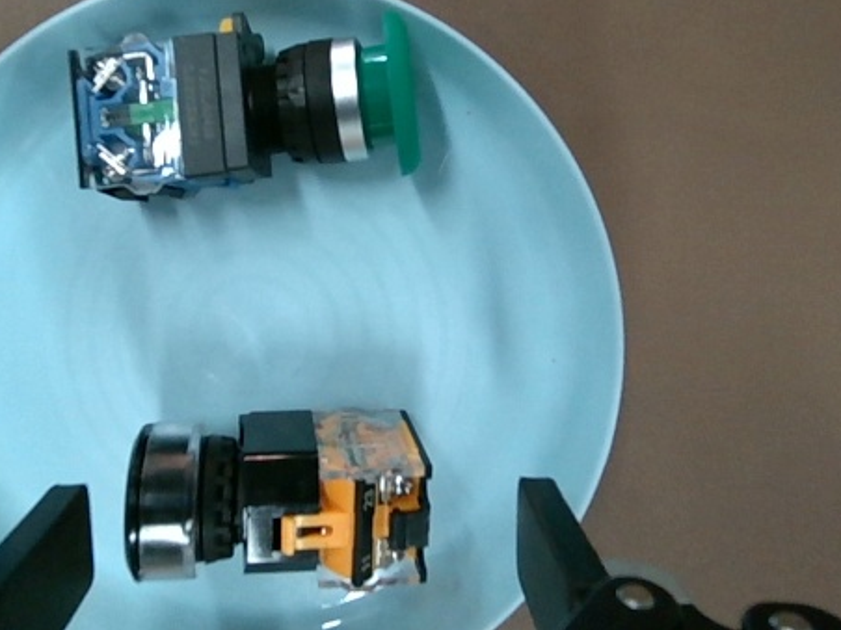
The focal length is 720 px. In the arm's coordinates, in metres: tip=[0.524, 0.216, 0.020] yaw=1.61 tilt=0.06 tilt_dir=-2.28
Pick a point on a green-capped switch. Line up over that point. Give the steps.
Green-capped switch: at (242, 106)
Going straight down, the gripper lands at: (308, 496)
Offset right in the image ≈ -0.013 m
Offset up in the image ≈ 0.089 m
Image right, in the arm's axes = (cos(yaw), sin(yaw)) = (cos(1.61), sin(1.61)) = (-0.039, 0.999)
Image up, in the arm's axes = (-sin(yaw), cos(yaw)) = (-0.999, -0.039)
Move = offset right × image right + offset up × image up = -0.013 × (-0.039, 0.999) + 0.089 × (-0.999, -0.039) = (-0.088, -0.016) m
Goal = tip + move = (0.524, 0.216) + (-0.088, -0.016) = (0.436, 0.200) m
Length of the move = √((-0.088)² + (-0.016)²) = 0.089 m
Lined up before the move (within 0.02 m)? 0.089 ≥ 0.02, so no
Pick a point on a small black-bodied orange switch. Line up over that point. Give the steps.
Small black-bodied orange switch: at (283, 498)
Going straight down, the gripper lands at: (308, 496)
Offset right in the image ≈ -0.004 m
Offset up in the image ≈ 0.002 m
Image right, in the arm's axes = (cos(yaw), sin(yaw)) = (cos(1.61), sin(1.61)) = (-0.039, 0.999)
Image up, in the arm's axes = (-sin(yaw), cos(yaw)) = (-0.999, -0.039)
Move = offset right × image right + offset up × image up = -0.004 × (-0.039, 0.999) + 0.002 × (-0.999, -0.039) = (-0.002, -0.004) m
Goal = tip + move = (0.524, 0.216) + (-0.002, -0.004) = (0.522, 0.212) m
Length of the move = √((-0.002)² + (-0.004)²) = 0.004 m
Lined up before the move (within 0.02 m)? 0.004 < 0.02, so yes
